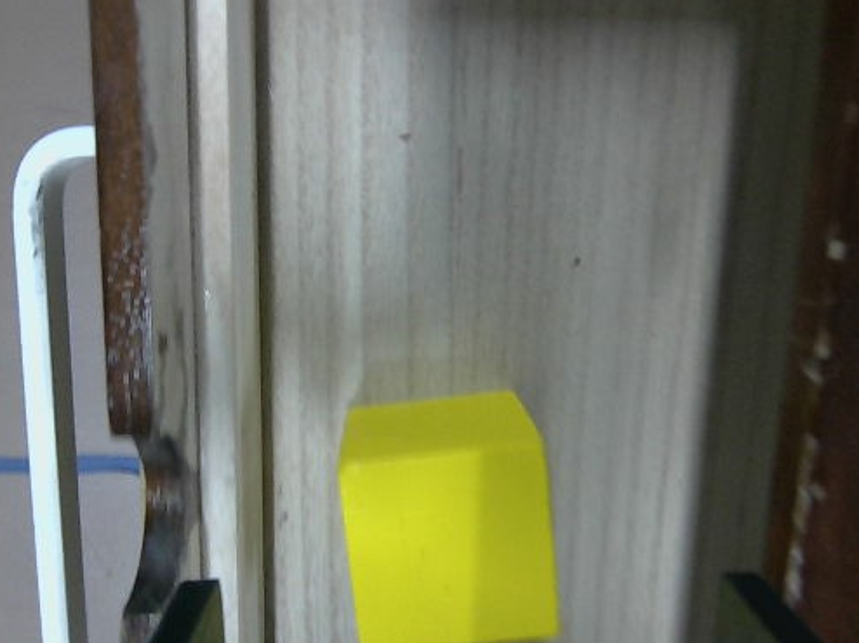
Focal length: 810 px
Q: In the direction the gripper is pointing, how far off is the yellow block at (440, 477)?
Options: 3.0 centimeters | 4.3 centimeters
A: 3.0 centimeters
